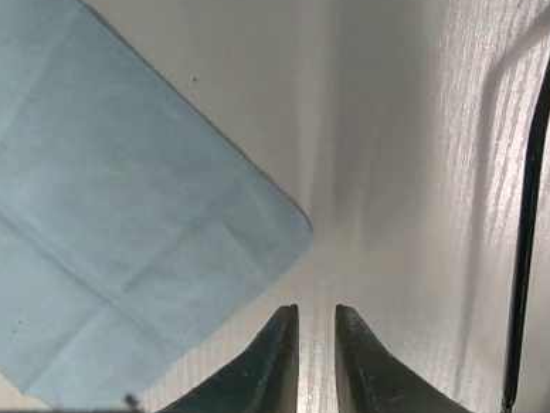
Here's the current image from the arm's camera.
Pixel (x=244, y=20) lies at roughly 138 mm from the camera.
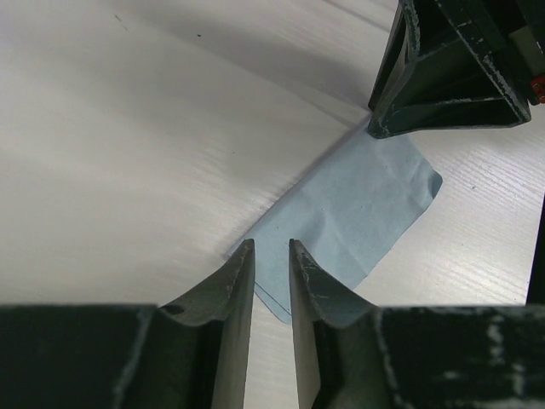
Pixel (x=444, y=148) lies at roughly 231 mm from the camera.
